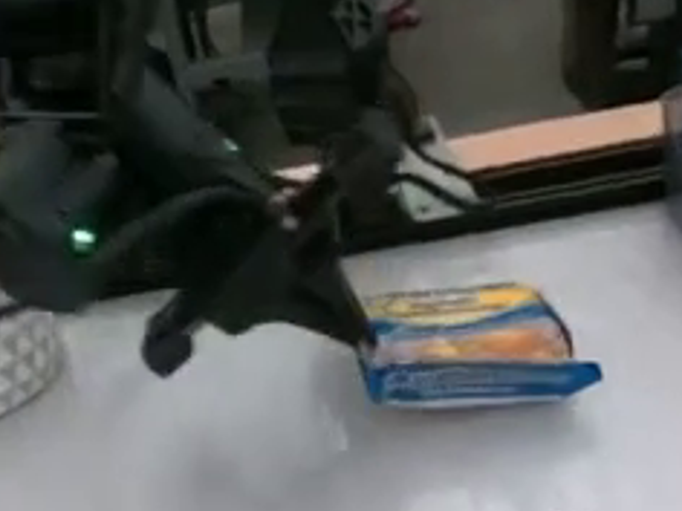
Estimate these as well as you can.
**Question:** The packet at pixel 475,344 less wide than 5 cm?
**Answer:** No

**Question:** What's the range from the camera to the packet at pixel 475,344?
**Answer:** 50.7 cm

